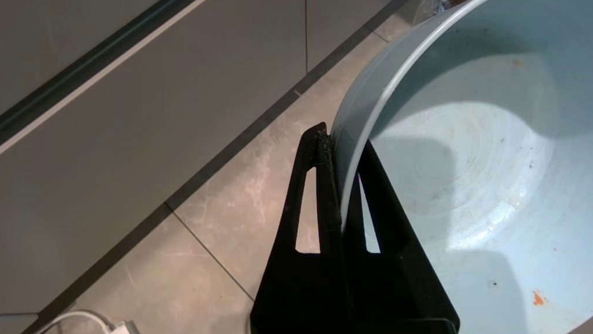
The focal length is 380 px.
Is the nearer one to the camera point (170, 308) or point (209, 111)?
point (209, 111)

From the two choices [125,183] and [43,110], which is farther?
[125,183]

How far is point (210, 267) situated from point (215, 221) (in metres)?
0.087

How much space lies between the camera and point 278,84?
0.669m

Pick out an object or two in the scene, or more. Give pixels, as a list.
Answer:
- dish (487, 162)

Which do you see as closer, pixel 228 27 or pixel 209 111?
pixel 228 27

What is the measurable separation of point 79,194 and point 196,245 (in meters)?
0.301

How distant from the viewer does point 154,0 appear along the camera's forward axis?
1.180 feet

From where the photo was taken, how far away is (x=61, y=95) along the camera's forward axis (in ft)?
1.179

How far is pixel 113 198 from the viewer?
0.529 metres

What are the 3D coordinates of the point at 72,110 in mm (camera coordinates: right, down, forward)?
(-221, -56, 372)

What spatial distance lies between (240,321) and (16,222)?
0.401m

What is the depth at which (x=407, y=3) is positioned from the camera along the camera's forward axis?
0.898 m

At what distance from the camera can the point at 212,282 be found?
708 mm

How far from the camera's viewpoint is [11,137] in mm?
347

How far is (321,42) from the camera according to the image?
2.258ft

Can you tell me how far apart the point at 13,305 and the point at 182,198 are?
0.315 meters

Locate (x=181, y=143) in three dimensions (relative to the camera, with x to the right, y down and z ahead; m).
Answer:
(-0.170, -0.036, 0.561)
